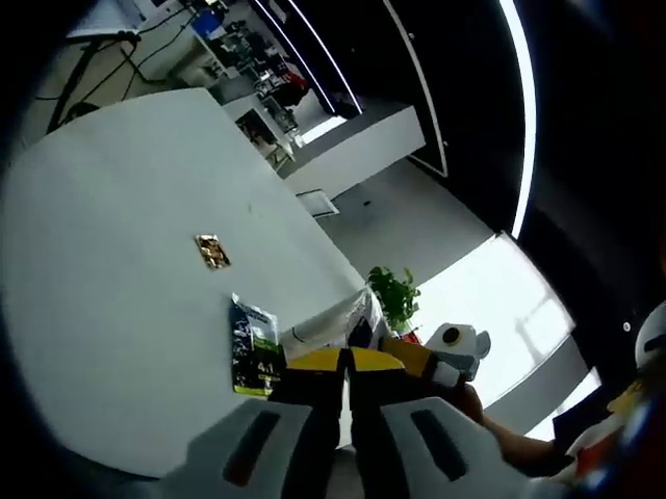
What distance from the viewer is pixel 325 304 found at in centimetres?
70.9

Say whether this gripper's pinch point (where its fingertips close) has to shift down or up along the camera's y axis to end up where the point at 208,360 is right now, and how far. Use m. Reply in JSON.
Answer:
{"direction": "down", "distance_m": 0.086}

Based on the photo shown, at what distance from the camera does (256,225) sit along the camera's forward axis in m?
0.56

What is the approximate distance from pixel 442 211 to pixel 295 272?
3021 mm

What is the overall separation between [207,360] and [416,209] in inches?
135.21

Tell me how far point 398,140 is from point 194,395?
339.4 cm

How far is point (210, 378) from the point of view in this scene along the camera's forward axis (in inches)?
7.66

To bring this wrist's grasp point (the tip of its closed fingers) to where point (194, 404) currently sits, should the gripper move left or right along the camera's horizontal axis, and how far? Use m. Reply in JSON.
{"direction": "left", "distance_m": 0.149}

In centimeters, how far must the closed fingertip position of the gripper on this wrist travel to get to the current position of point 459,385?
17.3

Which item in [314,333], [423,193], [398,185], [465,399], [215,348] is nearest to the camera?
[465,399]

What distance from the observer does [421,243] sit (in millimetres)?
2916

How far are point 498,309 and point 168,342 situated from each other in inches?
113.22

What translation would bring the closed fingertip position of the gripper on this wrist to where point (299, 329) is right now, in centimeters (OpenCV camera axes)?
(-6.6, 9.5, 25.1)

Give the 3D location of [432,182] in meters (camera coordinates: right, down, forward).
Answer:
(1.633, -1.141, 3.415)

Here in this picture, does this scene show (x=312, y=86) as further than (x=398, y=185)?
Yes

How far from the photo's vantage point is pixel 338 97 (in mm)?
5432

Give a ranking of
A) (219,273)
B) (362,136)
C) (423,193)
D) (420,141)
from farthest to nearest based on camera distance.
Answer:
(423,193) → (420,141) → (362,136) → (219,273)

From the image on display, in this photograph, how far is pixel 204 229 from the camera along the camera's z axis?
0.34 m

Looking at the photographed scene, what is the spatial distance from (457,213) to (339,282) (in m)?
2.65

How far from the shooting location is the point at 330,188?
10.420 ft

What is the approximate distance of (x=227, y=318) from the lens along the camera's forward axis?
28.6 cm

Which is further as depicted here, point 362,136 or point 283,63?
point 283,63

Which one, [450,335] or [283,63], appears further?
[283,63]

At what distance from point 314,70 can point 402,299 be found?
21.066 ft

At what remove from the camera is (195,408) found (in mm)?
149

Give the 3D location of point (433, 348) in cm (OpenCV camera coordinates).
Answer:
(12.4, 12.9, 24.4)

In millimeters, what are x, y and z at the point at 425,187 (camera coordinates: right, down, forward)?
(1485, -1035, 3418)
